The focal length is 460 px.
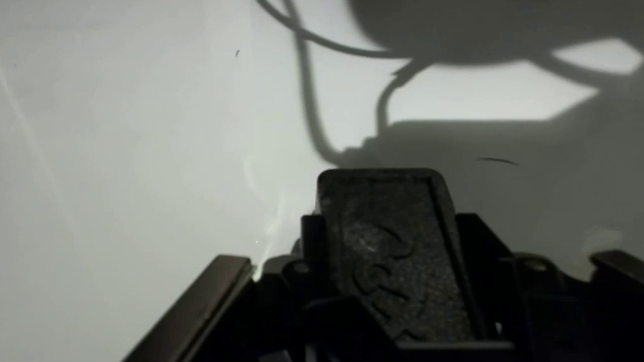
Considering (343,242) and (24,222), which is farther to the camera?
(24,222)

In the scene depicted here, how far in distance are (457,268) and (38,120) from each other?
29.3 cm

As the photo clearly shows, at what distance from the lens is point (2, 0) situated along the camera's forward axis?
38.6 centimetres

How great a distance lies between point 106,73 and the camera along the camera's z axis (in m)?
0.34

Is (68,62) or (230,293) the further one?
(68,62)

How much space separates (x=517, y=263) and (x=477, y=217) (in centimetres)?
3.2

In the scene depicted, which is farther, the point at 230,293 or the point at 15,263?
the point at 15,263

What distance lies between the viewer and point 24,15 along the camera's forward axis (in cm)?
37.5

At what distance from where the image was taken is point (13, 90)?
322 millimetres

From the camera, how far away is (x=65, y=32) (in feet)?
1.19

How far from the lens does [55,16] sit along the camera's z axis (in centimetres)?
37.6

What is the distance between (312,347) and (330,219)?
57 mm

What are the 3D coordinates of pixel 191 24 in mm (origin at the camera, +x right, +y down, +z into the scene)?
(-108, -129, 380)

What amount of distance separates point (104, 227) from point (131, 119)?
84mm

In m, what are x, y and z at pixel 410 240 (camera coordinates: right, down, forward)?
(0.029, 0.020, 0.149)

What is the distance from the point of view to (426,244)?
14.8 cm

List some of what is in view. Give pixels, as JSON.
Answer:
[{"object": "thin dark stroke", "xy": [497, 160]}]

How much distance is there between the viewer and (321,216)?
0.16 m
